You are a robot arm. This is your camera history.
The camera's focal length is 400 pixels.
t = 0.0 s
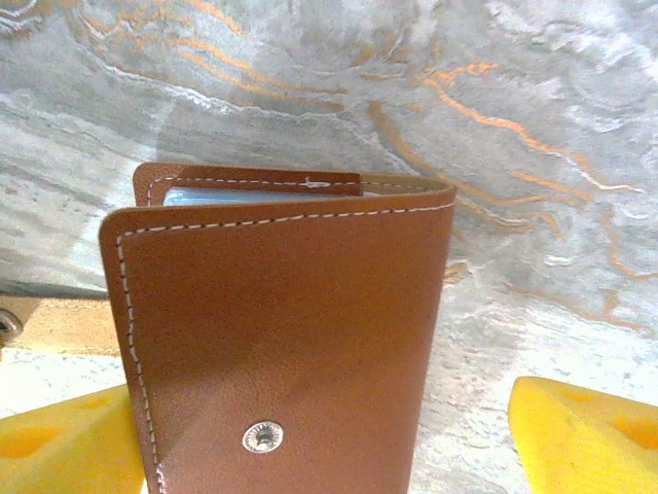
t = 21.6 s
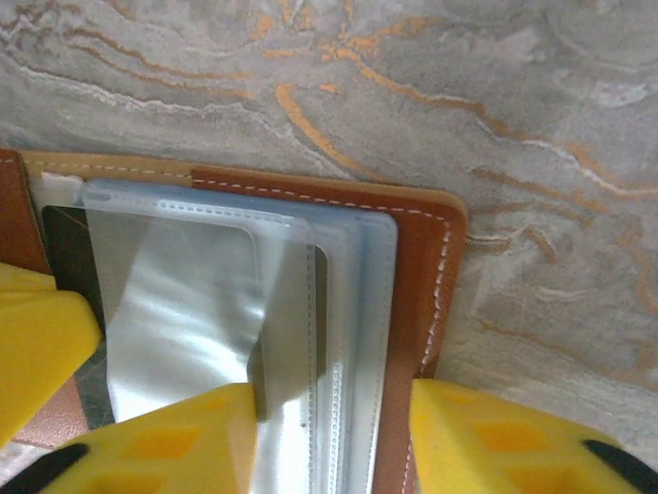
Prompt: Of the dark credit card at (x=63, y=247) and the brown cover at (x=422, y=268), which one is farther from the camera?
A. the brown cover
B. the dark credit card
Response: B

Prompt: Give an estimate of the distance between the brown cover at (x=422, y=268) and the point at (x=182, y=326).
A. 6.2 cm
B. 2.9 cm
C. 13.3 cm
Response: A

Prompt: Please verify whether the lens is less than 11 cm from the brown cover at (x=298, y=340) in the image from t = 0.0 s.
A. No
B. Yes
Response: B

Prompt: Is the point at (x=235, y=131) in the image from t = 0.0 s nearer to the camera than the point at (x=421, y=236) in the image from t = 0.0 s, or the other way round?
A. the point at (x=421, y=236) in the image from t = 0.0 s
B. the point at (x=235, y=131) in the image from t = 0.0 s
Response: A

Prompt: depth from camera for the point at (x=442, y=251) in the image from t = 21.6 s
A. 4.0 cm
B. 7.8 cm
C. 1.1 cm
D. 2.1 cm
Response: B

